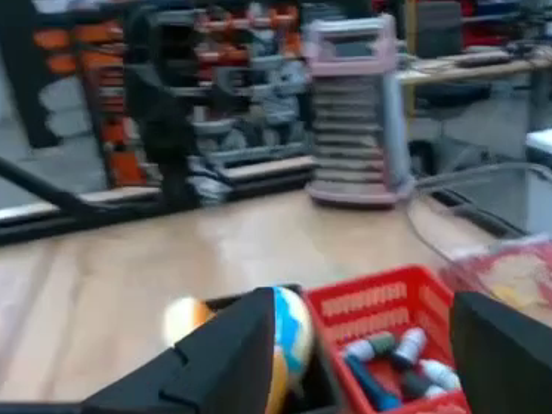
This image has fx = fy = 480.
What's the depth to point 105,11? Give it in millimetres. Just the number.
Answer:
2463
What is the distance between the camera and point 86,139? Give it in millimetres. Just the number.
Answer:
2792
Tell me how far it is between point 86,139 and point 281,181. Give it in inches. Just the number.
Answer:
89.8
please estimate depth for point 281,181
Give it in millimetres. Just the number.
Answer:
806
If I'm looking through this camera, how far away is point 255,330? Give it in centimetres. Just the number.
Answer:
8.3
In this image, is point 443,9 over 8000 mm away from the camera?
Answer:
nope
